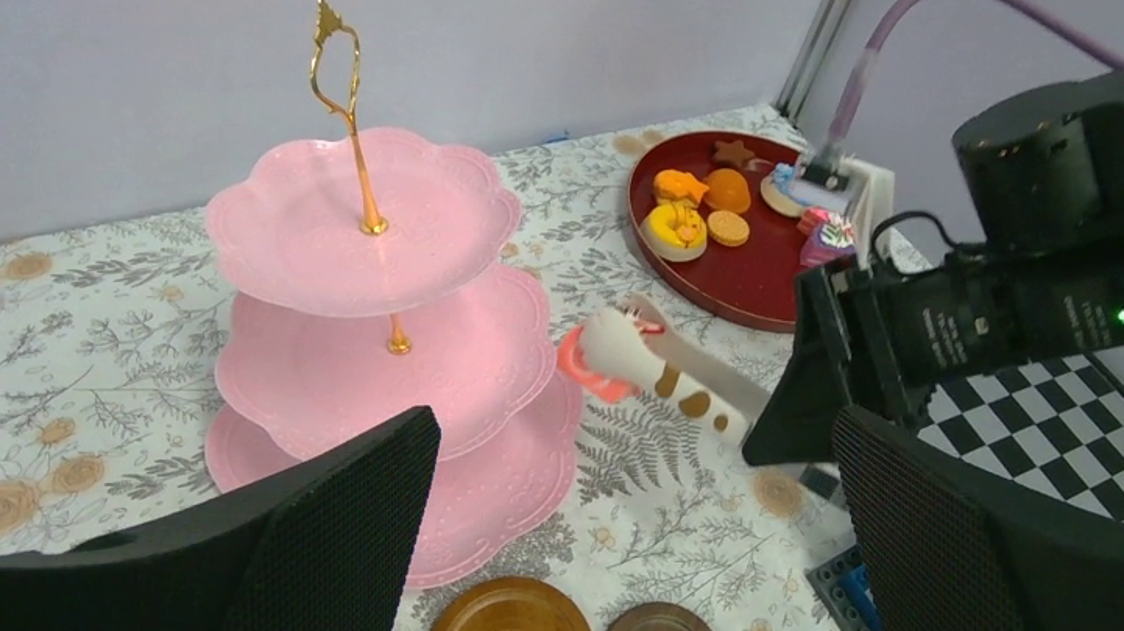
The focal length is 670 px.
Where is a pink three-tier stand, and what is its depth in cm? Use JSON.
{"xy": [321, 229], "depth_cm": 35.5}
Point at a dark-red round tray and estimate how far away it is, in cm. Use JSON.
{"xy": [735, 282], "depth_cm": 69.3}
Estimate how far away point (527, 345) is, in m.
0.45
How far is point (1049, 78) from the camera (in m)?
0.70
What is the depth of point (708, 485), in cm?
54.5
